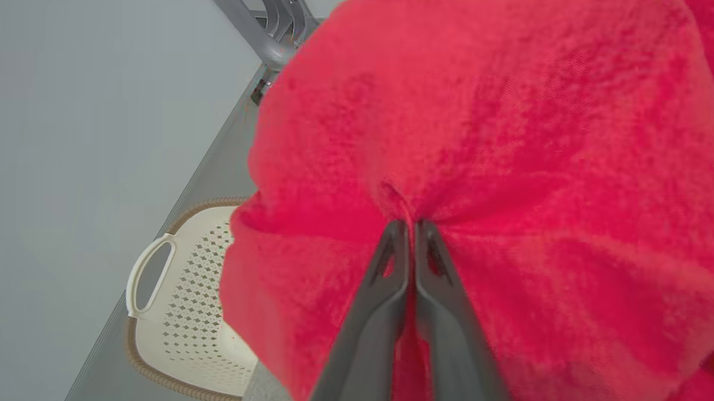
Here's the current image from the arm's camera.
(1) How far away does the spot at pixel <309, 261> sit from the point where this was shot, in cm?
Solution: 12 centimeters
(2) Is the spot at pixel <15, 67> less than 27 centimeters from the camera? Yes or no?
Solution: no
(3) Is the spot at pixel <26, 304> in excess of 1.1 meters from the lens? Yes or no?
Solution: no
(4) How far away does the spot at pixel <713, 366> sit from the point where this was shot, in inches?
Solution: 3 inches
